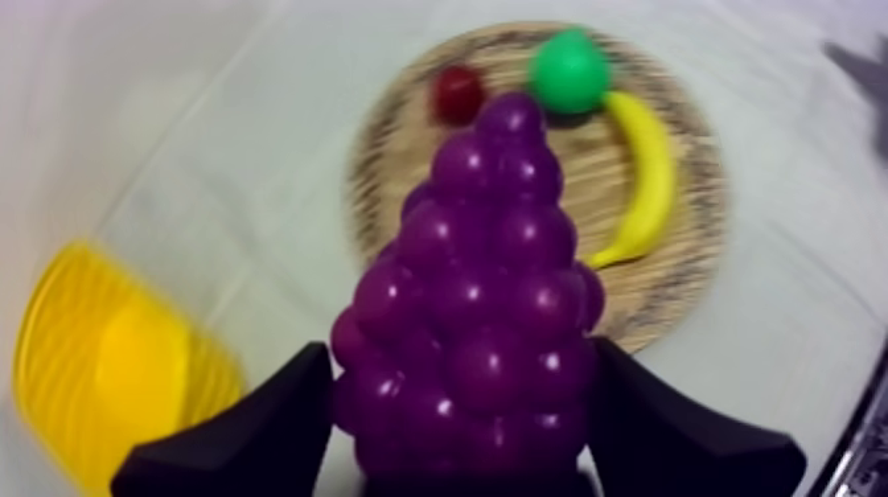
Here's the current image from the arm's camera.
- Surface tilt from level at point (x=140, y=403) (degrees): 2
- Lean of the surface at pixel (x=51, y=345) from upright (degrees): 3
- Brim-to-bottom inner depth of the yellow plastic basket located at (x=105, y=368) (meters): 0.107
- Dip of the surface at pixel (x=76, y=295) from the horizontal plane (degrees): 83
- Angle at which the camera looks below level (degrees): 70
